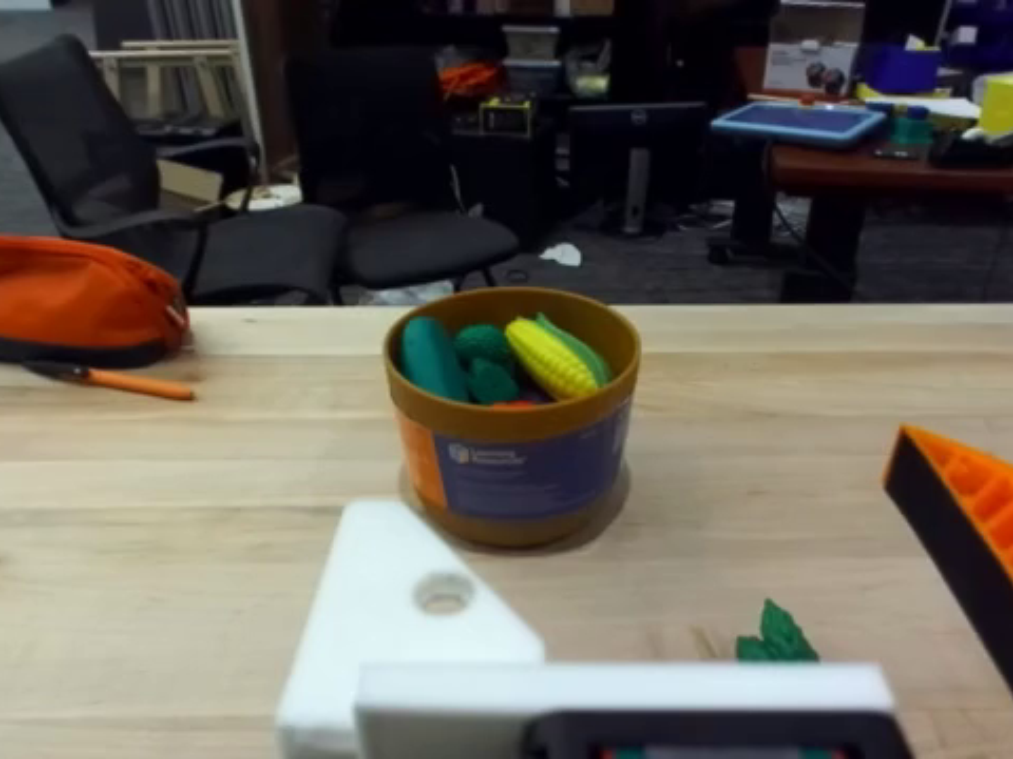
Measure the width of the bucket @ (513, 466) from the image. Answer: That'd be about 11.8 cm.
